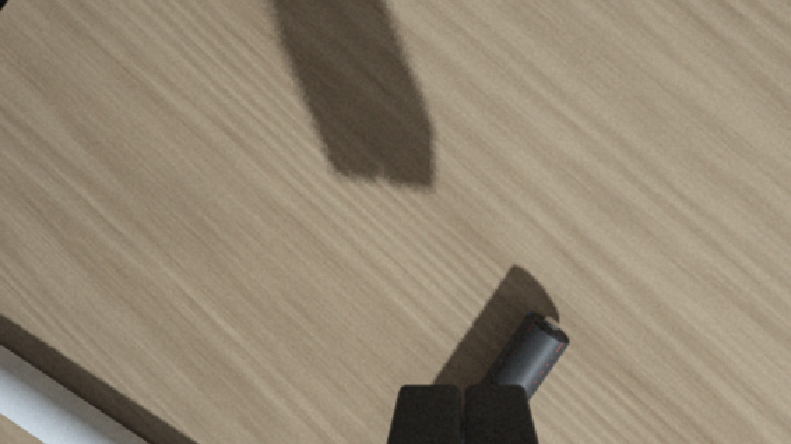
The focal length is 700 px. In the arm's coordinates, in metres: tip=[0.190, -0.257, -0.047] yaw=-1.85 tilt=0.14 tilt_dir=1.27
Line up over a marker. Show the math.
Marker: pixel (84, 432)
Spot straight below the gripper: (488, 351)
Error right in the image ≈ -0.091 m
Error up in the image ≈ -0.020 m
Image right, in the arm's axes = (cos(yaw), sin(yaw)) = (cos(-1.85), sin(-1.85)) = (-0.276, -0.961)
Image up, in the arm's axes = (-sin(yaw), cos(yaw)) = (0.961, -0.276)
Move = error right × image right + error up × image up = -0.091 × (-0.276, -0.961) + (-0.020) × (0.961, -0.276) = (0.006, 0.093) m
Goal = tip + move = (0.190, -0.257) + (0.006, 0.093) = (0.196, -0.164) m
Length of the move = √(0.006² + 0.093²) = 0.093 m
Lined up to begin with (within 0.02 m)? 0.093 ≥ 0.02, so no
